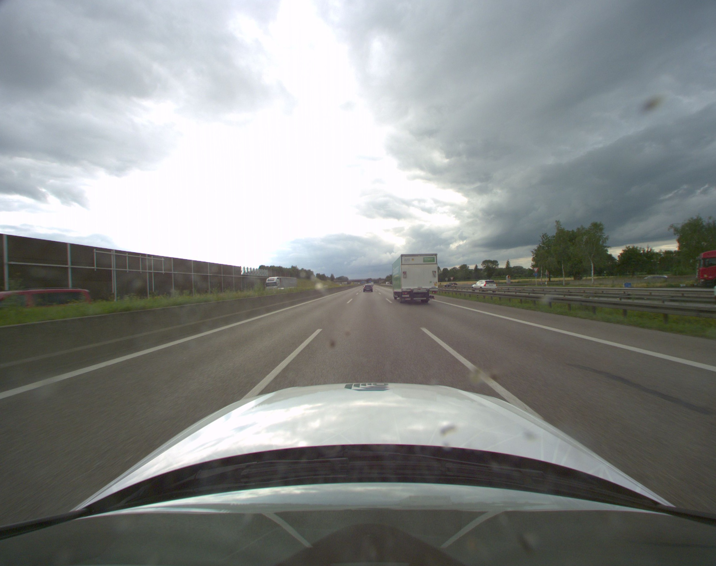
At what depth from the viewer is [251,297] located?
564 inches

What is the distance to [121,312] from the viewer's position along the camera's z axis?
6.77 meters

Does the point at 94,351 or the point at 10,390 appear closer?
the point at 10,390

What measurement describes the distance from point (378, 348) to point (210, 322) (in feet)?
23.5

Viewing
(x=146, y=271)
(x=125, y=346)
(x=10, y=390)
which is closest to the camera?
(x=10, y=390)

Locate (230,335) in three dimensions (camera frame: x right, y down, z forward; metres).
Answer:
(-4.12, 1.64, 8.32)

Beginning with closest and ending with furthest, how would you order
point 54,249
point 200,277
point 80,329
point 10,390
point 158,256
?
point 10,390 < point 80,329 < point 54,249 < point 158,256 < point 200,277

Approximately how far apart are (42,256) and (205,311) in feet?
101

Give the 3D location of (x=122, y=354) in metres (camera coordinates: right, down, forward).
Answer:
(-5.47, 1.63, 6.09)

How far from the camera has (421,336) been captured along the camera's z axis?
7.56 metres

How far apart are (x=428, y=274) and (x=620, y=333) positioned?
10.5 m

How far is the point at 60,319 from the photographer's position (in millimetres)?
5373

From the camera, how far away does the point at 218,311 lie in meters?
10.8

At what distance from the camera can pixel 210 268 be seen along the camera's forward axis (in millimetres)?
54613

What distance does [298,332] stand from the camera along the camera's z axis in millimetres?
8608

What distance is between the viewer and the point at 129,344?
668 cm

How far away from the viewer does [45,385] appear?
4260mm

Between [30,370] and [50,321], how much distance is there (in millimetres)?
931

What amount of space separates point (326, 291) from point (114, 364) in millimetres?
33737

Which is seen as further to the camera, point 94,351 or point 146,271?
point 146,271

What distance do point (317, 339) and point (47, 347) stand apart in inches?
209

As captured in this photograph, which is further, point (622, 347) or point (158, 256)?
point (158, 256)

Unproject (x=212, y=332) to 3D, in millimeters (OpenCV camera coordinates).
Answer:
(-5016, 1663, 8935)
